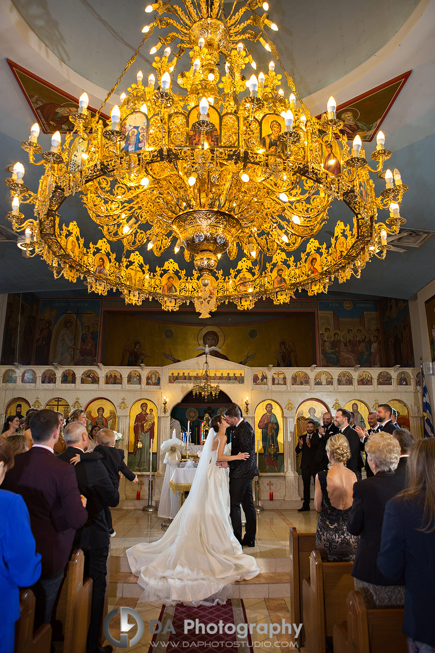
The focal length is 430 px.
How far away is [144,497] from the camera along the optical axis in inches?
481

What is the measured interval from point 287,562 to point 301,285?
152 inches

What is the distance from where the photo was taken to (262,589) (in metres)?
5.27

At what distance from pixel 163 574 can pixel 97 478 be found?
2065 mm

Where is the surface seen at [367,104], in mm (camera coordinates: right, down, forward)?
(2195, -3246, 6281)

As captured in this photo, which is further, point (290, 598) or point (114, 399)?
point (114, 399)

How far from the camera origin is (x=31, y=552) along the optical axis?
2.31 metres

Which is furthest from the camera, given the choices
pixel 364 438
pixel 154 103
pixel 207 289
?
pixel 364 438

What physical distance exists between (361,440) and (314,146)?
19.1 ft

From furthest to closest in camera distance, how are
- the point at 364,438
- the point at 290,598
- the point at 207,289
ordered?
1. the point at 364,438
2. the point at 207,289
3. the point at 290,598

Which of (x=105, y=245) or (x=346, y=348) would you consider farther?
(x=346, y=348)

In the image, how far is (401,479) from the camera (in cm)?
288

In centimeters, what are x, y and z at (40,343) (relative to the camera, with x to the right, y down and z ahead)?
(-656, 64, 1593)

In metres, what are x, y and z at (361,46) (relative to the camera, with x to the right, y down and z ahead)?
(1.96, -3.79, 5.83)

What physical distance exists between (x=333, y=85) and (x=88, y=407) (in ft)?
35.8

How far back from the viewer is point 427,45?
5.31 m

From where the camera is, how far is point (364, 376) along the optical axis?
1371 centimetres

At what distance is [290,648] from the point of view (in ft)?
13.0

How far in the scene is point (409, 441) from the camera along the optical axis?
4.39m

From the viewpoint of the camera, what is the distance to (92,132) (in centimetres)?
381

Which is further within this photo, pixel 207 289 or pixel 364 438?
pixel 364 438

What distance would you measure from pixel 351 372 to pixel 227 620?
1024 cm

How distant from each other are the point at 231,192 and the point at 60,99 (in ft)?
11.3
